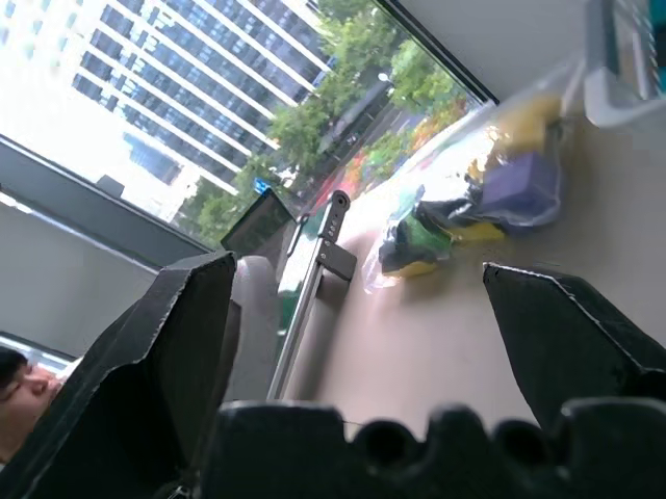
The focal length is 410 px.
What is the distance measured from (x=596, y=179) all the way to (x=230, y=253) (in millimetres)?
356

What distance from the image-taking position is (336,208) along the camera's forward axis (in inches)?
25.31

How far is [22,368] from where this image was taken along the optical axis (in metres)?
0.860

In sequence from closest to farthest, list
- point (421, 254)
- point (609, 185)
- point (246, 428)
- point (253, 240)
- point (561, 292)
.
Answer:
point (246, 428)
point (561, 292)
point (609, 185)
point (421, 254)
point (253, 240)

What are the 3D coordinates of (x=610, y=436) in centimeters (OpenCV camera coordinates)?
(3.3, 2.2, 4.9)

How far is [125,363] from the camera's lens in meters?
0.058

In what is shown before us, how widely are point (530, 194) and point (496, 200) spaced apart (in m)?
0.028

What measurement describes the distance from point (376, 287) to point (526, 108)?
0.277m

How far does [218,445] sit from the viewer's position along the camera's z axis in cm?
4.6

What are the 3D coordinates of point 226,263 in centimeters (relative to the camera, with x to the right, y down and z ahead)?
(-2.4, 0.4, 9.8)

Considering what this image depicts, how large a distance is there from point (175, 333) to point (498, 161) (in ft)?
1.195

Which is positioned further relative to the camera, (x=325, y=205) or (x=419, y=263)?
(x=325, y=205)

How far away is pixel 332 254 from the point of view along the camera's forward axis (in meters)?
0.614

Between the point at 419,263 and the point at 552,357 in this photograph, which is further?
the point at 419,263

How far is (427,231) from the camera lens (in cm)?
43.1

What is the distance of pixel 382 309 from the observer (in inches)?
20.31

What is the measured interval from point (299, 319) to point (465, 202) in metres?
0.276

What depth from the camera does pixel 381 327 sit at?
0.497 m

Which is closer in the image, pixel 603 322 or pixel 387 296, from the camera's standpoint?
pixel 603 322

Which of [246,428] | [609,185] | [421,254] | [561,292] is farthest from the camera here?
[421,254]

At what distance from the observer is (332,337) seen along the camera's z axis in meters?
0.580

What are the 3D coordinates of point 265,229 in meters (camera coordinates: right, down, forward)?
(-0.146, -0.044, 0.953)

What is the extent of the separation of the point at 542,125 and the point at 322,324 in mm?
395
